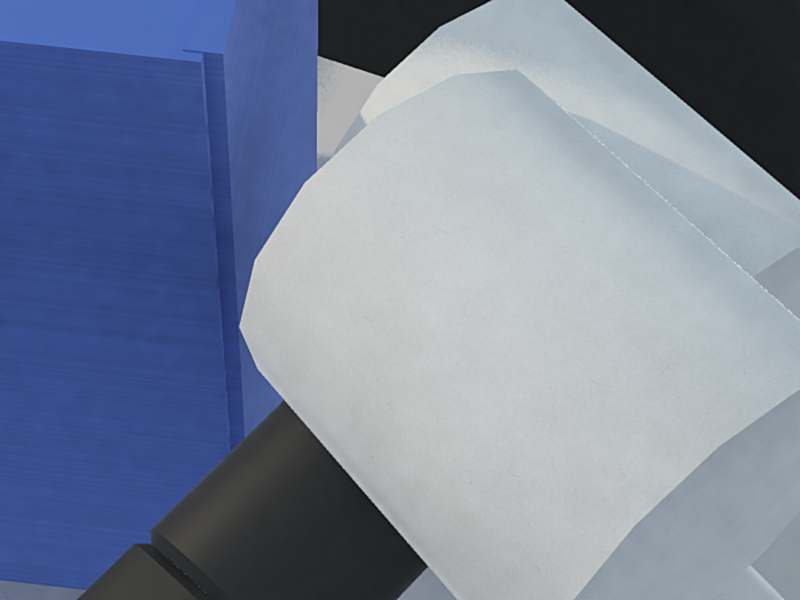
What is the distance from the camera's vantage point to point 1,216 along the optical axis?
0.499 metres

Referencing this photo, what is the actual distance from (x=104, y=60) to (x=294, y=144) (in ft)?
0.719

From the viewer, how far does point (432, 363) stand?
35.7 centimetres

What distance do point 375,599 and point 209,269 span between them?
0.452 feet

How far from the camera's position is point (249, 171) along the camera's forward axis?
0.522 metres

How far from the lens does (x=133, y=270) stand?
51.4cm

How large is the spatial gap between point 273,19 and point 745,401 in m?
0.262

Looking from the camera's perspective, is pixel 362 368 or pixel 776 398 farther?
pixel 362 368

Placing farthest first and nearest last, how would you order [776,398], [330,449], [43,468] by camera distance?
1. [43,468]
2. [330,449]
3. [776,398]

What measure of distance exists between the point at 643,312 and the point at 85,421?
297 millimetres

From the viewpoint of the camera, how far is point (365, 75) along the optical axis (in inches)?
35.31

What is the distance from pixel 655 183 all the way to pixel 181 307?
0.592 feet

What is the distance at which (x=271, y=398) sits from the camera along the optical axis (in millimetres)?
678

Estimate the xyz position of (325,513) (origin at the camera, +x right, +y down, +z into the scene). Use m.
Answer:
(-0.019, 0.054, 0.408)

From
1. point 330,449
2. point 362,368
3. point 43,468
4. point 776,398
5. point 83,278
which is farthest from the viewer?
point 43,468

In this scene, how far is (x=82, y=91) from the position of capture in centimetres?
45.1

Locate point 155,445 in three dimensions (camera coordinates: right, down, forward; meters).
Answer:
(-0.091, 0.054, 0.598)

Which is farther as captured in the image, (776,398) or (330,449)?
(330,449)

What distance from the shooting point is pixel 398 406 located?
1.188 feet

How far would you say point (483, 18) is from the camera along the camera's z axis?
44.9 centimetres

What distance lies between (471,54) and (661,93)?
0.177 ft

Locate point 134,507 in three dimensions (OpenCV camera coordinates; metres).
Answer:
(-0.105, 0.082, 0.637)
